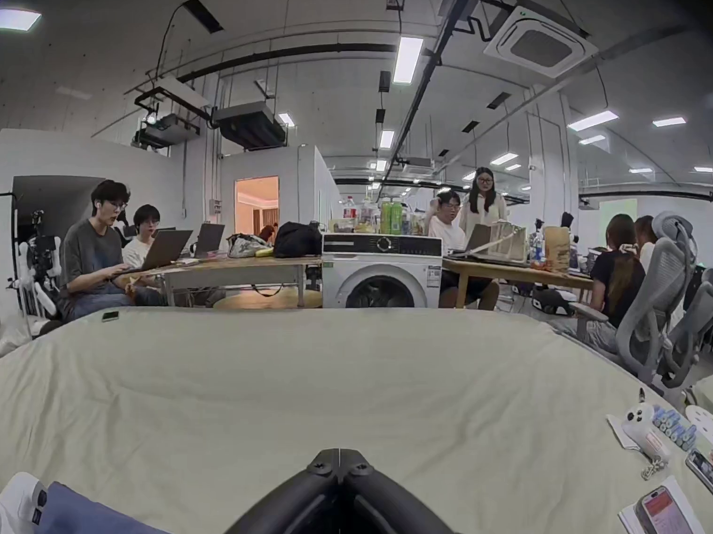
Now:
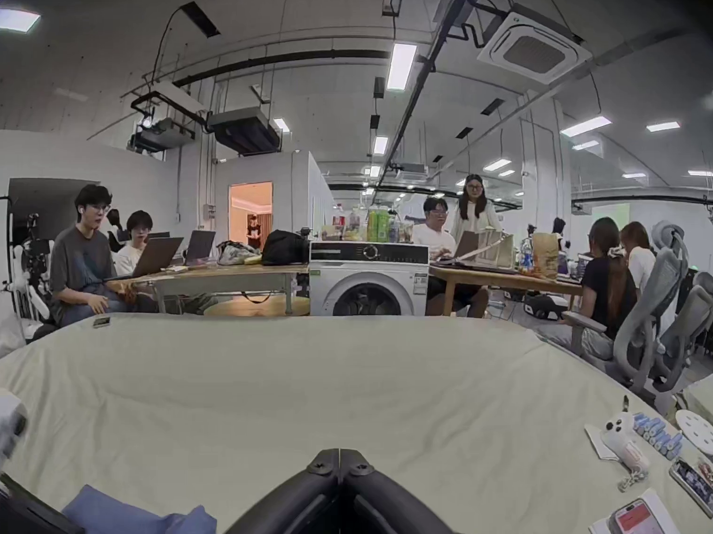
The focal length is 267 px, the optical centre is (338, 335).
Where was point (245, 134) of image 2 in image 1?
[250, 129]
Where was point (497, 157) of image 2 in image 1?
[504, 151]
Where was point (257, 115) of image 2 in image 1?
[262, 109]
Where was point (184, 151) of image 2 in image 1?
[189, 147]
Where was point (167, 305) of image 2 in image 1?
[176, 298]
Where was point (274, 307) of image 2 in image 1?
[285, 300]
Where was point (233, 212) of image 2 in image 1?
[239, 207]
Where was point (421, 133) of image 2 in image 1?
[427, 126]
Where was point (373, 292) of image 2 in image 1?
[385, 285]
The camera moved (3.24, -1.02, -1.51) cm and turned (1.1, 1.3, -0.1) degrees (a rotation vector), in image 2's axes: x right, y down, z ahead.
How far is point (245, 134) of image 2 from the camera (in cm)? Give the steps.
Same point in image 1: (250, 129)
Lens distortion: too large to triangulate
Depth ~ 411.4 cm
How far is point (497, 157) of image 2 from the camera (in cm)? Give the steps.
Same point in image 1: (504, 151)
Lens distortion: too large to triangulate
Depth ~ 547.7 cm
